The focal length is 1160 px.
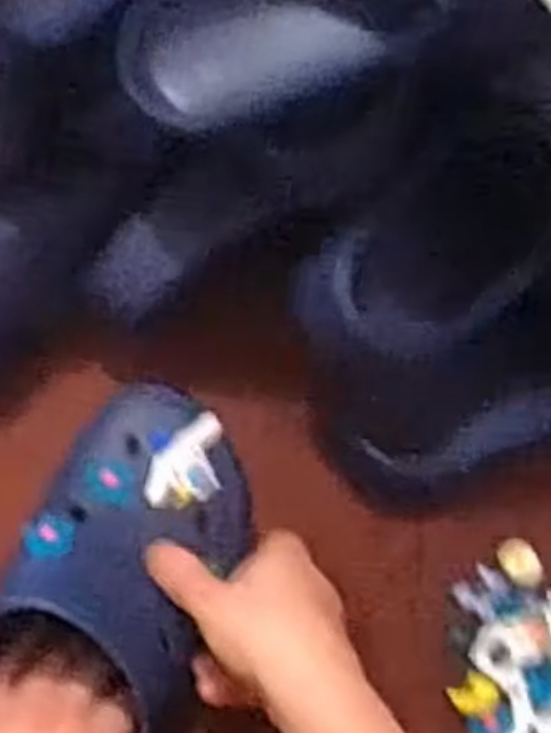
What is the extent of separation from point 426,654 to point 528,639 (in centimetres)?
5.7

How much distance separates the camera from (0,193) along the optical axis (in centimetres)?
63.9

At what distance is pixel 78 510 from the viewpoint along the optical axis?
0.58m

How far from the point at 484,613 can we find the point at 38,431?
10.79 inches

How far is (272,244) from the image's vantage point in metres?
0.66

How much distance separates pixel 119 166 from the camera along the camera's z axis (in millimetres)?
652

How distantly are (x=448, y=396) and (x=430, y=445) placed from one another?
2.9 centimetres

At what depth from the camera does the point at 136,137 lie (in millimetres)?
648

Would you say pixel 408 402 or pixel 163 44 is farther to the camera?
pixel 408 402

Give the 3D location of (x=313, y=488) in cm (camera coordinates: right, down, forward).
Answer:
(2.1, 7.1, 66.8)

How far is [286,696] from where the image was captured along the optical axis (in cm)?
48.6

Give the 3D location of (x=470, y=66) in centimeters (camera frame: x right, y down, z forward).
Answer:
(9.8, -15.3, 62.2)

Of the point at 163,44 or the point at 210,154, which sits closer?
the point at 163,44

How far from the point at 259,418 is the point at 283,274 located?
83 mm

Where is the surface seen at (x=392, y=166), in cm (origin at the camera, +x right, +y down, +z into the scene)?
(6.2, -10.7, 64.1)

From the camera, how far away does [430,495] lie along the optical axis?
657mm

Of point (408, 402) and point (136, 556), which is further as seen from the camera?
point (408, 402)

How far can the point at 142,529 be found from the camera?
1.909ft

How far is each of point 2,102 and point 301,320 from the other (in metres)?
0.20

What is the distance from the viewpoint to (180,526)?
23.22 inches

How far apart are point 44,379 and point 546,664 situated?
1.056ft
